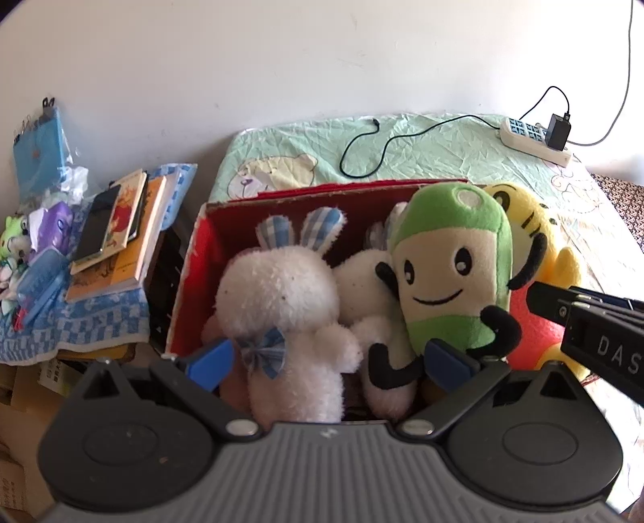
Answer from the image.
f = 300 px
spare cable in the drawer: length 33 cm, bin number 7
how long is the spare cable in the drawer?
The spare cable is 33 cm long.
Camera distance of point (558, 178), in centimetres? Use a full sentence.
Point (558, 178) sits 46.3 cm from the camera.
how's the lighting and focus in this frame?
It's evenly lit with soft light and mostly sharp focus.
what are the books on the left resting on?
a blue and white checked cloth
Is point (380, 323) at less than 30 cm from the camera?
yes
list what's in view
A box of plush toys, a stack of books, a blue bag, a power strip with a black plug and cable, patterned cloths and a black gripper.
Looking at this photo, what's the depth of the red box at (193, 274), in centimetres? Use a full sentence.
The red box at (193, 274) has a depth from the camera of 22.0 cm.
